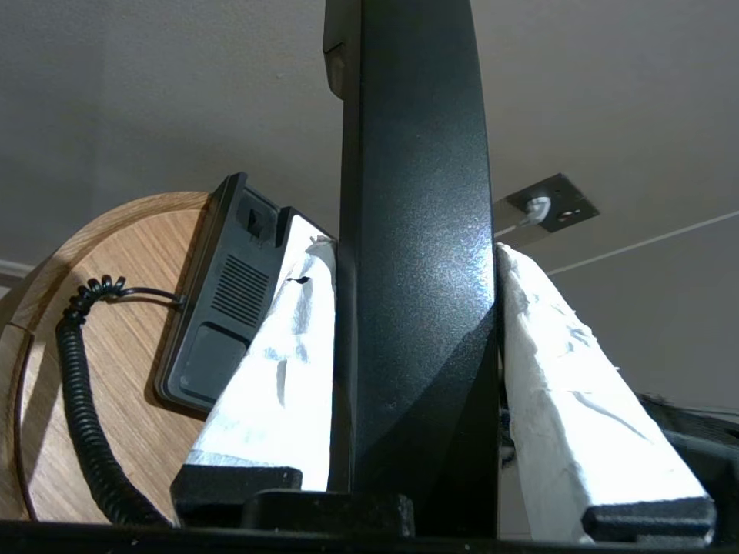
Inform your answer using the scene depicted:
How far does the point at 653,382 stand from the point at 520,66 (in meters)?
0.664

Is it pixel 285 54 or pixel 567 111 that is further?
pixel 567 111

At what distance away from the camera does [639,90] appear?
54.4cm

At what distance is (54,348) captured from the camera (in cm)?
33.6

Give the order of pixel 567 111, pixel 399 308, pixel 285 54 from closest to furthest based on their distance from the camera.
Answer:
1. pixel 399 308
2. pixel 285 54
3. pixel 567 111

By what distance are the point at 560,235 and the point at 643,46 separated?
440 millimetres

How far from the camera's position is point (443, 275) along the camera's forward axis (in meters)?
0.101

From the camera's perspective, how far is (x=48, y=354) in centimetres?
33.2

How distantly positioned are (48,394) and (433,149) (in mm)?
330

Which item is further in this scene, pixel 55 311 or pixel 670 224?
pixel 670 224

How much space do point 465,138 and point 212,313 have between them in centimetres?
32.9

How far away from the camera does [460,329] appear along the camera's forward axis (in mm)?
97

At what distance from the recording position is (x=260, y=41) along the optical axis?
16.89 inches

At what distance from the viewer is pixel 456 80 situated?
0.388 feet

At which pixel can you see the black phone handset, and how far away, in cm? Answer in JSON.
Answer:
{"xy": [413, 253], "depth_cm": 10.2}

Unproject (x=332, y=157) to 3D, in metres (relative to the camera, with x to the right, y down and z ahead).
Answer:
(-0.043, -0.144, 0.602)

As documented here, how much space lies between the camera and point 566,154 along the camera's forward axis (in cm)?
64.9

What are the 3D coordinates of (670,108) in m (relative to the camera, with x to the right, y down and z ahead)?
(0.351, -0.197, 0.578)
